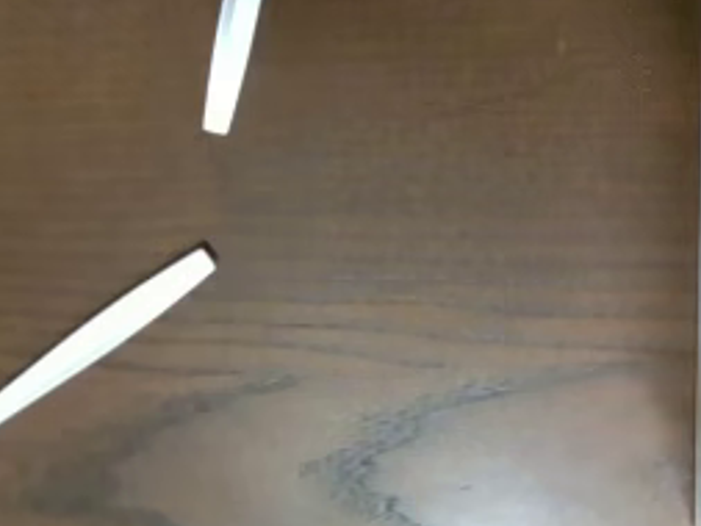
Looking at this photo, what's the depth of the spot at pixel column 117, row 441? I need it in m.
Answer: Roughly 0.299 m.
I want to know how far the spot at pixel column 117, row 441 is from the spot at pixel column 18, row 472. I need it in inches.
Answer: Roughly 1.5 in.
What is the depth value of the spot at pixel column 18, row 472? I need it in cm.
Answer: Roughly 30.3 cm.
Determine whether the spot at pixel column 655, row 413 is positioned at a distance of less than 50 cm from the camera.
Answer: Yes.
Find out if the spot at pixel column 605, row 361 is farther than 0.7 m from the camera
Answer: No.
